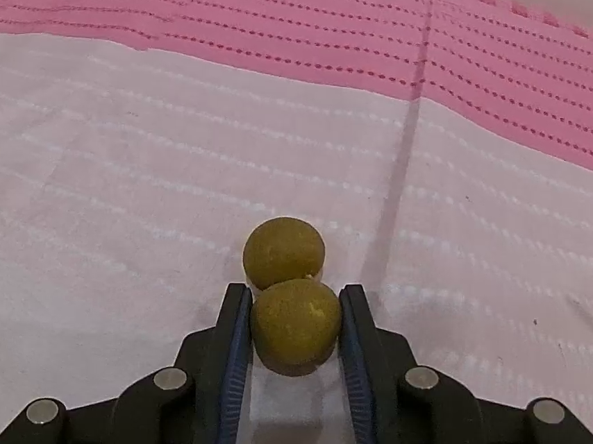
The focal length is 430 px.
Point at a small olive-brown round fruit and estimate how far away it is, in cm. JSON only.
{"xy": [282, 249], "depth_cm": 12.0}
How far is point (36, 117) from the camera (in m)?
0.18
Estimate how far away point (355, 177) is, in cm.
16.7
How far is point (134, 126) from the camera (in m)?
0.18
